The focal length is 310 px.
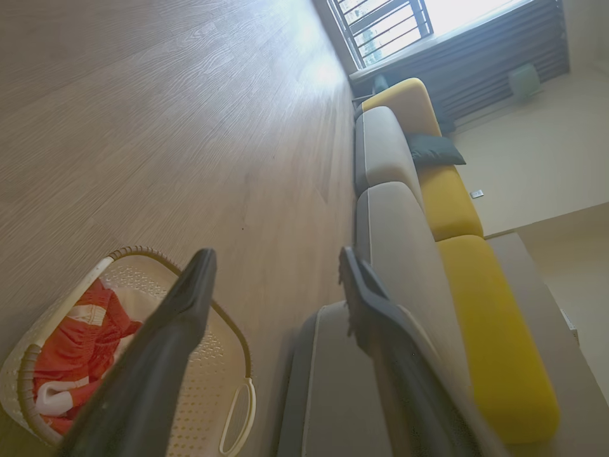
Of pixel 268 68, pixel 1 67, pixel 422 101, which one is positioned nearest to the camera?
pixel 1 67

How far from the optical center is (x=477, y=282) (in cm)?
178.0

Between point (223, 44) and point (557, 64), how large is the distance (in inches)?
144.81

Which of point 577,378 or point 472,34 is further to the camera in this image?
point 472,34

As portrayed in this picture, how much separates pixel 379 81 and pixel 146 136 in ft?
10.295

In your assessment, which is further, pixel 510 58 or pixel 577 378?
pixel 510 58

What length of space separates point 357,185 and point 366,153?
11.57 inches

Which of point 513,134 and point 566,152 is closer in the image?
point 566,152

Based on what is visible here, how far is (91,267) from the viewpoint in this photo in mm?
472

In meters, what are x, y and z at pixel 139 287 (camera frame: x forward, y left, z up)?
(0.433, 0.239, -0.085)

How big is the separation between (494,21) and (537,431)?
136.39 inches

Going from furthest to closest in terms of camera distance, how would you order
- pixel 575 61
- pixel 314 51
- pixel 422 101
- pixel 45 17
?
pixel 575 61 → pixel 422 101 → pixel 314 51 → pixel 45 17

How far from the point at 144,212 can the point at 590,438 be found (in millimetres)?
1964

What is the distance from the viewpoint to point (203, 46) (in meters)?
0.965

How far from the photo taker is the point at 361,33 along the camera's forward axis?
3446 millimetres

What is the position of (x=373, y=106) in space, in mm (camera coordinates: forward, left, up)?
(2882, -634, 1143)

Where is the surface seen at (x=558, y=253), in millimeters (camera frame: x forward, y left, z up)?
(2251, -1798, -177)

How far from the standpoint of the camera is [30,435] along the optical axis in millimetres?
348

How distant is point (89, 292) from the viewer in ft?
1.209

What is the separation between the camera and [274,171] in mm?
1135

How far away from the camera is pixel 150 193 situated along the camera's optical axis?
617 mm

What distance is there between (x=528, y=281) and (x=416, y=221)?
0.947 meters

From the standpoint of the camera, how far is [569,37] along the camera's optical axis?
9.780 ft
